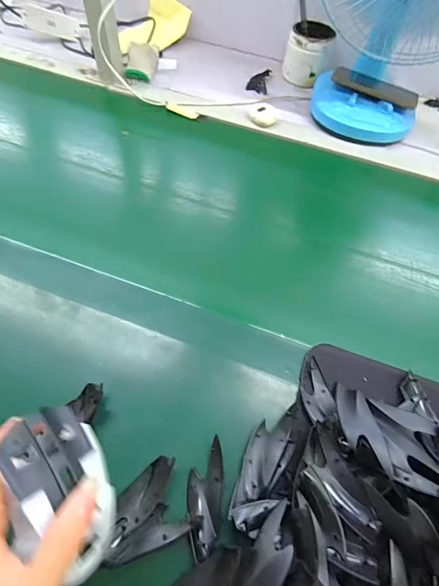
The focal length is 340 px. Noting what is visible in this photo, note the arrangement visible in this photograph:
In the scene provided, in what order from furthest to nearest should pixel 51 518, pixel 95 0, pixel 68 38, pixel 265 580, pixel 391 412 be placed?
pixel 68 38, pixel 95 0, pixel 391 412, pixel 265 580, pixel 51 518

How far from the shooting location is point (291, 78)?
0.738 m

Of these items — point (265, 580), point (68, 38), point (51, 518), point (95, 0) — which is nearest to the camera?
point (51, 518)

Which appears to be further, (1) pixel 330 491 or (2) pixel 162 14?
(2) pixel 162 14

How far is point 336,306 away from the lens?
0.792 m

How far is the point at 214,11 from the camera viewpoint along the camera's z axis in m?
0.756

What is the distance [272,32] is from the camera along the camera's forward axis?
74.7cm

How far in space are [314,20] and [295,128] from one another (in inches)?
10.04

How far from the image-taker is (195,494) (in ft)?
1.090

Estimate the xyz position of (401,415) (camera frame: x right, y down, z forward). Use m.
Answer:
(0.191, 0.128, 0.353)

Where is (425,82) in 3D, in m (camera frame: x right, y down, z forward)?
(0.503, -0.512, 0.824)

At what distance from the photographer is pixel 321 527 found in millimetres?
302

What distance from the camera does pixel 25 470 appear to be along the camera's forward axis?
0.679ft

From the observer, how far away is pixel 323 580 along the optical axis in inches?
11.05

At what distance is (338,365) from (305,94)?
0.619 meters

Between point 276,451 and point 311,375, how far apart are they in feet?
0.301

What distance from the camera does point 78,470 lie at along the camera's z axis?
0.224m

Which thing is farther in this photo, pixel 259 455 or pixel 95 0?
pixel 95 0

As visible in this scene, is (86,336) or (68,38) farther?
(68,38)

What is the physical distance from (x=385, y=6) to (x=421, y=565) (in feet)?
2.166

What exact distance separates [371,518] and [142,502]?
20.8cm

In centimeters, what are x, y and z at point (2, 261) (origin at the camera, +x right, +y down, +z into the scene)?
(-30.0, -4.4, 46.8)

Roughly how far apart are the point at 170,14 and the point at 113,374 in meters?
0.826
